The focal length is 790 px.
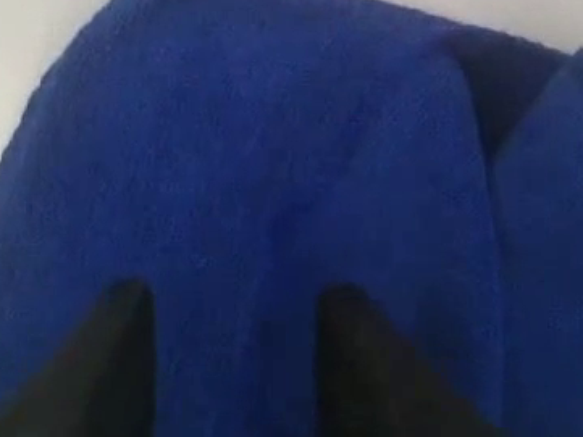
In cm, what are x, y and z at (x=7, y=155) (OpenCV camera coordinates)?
(-6.5, -1.4, 17.8)

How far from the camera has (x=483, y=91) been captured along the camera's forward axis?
6.55 inches

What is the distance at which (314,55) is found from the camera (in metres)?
0.171

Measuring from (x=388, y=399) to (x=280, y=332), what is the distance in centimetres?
7.7

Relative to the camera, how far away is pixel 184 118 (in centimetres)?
17.1

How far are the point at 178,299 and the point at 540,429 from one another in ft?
0.235

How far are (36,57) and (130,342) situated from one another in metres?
0.113

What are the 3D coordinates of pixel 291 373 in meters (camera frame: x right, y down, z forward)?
(0.000, 0.030, 0.162)

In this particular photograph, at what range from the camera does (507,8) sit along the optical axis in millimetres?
182

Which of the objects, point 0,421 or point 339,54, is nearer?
point 0,421

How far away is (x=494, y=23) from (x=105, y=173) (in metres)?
0.094

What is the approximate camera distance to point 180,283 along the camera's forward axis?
0.544ft

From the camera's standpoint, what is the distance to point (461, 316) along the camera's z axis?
155mm

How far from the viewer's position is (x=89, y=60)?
17.6cm

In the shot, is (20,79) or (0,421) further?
(20,79)

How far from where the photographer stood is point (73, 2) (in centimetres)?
18.8

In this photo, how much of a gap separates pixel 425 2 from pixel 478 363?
82 mm

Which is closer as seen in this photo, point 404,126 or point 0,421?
point 0,421

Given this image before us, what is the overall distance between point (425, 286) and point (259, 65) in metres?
0.058

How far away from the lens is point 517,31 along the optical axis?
181mm

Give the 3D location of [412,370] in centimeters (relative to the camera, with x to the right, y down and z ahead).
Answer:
(1.4, 1.7, 9.4)
